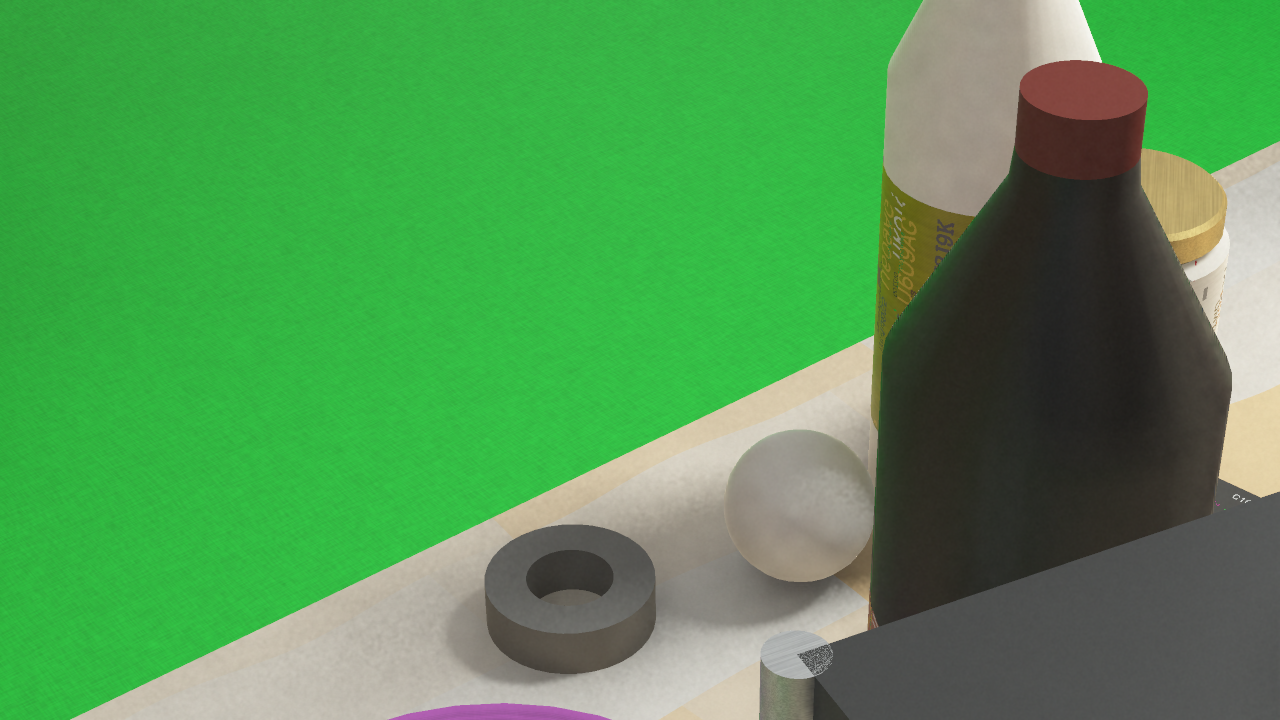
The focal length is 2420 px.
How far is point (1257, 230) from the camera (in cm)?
111.0
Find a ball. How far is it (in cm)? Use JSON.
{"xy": [799, 505], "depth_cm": 87.1}
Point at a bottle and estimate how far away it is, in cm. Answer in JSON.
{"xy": [1046, 367], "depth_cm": 57.7}
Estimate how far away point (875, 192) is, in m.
2.795
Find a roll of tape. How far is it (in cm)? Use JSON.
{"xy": [576, 626], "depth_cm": 85.8}
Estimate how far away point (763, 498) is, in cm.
87.5
